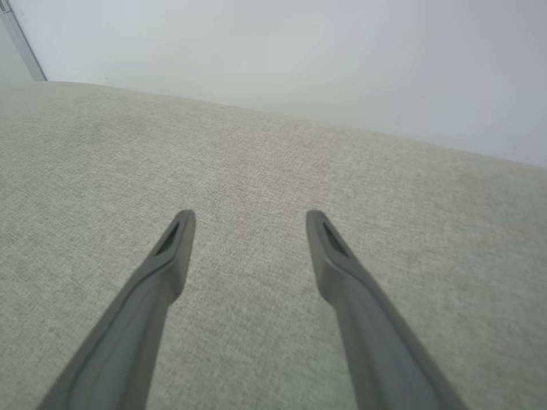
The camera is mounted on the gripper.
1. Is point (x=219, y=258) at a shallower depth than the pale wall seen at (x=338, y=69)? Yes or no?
Yes.
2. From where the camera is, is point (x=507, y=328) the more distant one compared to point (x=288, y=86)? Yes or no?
No.
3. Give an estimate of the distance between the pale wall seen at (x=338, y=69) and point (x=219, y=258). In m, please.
~0.367 m.
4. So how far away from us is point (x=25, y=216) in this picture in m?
~0.167 m.
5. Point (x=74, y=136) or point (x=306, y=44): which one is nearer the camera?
Point (x=74, y=136).
